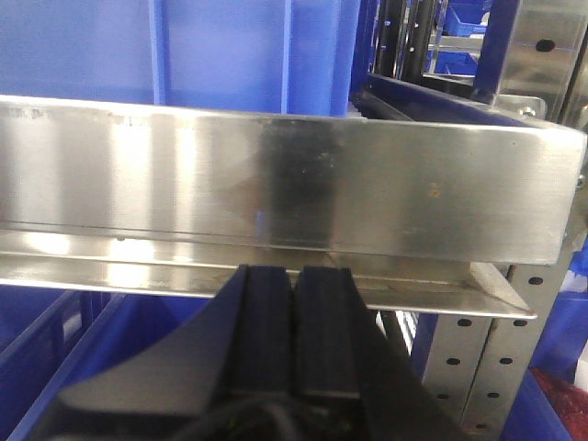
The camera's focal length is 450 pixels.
Q: What distance is there between the steel shelf located at (x=277, y=193) and the spot at (x=110, y=181) (centimetres)? Tell me briefly.
A: Around 8.4 cm, point to point.
Q: Would you say the steel shelf located at (x=277, y=193) lies more than 11 cm from where the camera is? Reply YES or NO.
A: YES
Q: How far apart, point to point, are the spot at (x=409, y=148) and the spot at (x=514, y=163) (centimetres)? Tell me briefly.
A: Estimated: 5.1 cm.
Q: From this vantage point, how far off is the spot at (x=110, y=181) (centimetres)? Tell me briefly.
A: About 23.0 cm from the camera.
Q: Estimate the distance between the camera and the spot at (x=558, y=163). Answer in centimetres. Tell me briefly.
A: About 22.1 cm.
Q: Calculate the distance from the spot at (x=297, y=107) to the spot at (x=196, y=232). Answer in centimetres. Tell me briefly.
A: 9.0 cm
